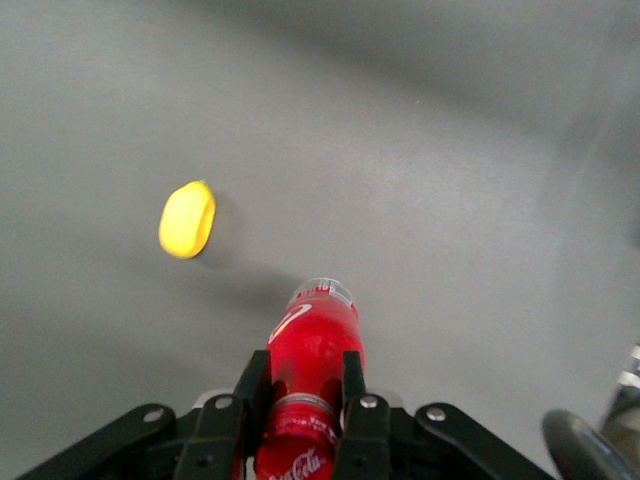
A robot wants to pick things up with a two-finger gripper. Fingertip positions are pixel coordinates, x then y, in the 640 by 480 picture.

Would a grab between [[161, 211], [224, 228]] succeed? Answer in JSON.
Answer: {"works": true}

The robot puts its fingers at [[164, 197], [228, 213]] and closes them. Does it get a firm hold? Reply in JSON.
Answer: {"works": true}

